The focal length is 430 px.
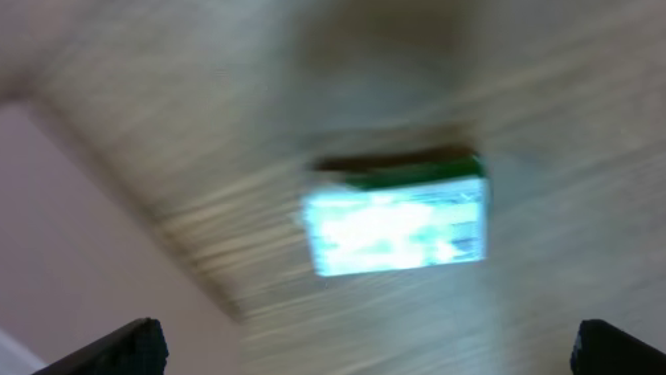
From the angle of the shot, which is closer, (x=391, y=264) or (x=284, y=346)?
(x=391, y=264)

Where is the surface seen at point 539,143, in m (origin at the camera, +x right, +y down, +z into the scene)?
(0.106, -0.022, 0.213)

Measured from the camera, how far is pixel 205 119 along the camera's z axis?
22.5 centimetres

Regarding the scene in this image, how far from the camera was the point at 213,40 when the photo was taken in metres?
0.204

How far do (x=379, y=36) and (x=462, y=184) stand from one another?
0.258 ft

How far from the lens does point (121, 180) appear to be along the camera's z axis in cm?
24.9

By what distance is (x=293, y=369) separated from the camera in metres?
0.321

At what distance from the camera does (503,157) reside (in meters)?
0.218

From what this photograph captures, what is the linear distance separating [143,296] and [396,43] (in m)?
0.190

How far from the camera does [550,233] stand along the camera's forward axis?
9.41 inches

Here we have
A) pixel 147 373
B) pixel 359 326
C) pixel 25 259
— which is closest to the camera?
pixel 147 373

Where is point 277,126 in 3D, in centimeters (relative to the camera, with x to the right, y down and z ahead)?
(-2.8, -3.1, 22.3)

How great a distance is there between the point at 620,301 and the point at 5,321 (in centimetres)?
32.9

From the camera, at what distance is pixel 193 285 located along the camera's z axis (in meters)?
0.274

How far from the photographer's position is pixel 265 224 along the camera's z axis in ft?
0.837

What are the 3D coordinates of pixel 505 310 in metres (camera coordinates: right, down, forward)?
(0.113, 0.080, 0.272)

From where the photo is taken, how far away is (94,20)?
205mm

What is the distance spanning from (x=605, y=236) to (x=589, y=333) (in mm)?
184

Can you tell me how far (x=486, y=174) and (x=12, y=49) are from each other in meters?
0.244

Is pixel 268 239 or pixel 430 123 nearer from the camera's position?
pixel 430 123

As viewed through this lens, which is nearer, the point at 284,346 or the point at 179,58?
the point at 179,58

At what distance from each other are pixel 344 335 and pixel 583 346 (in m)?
0.226

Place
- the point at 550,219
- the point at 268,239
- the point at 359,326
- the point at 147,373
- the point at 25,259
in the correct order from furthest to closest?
the point at 359,326
the point at 268,239
the point at 550,219
the point at 25,259
the point at 147,373
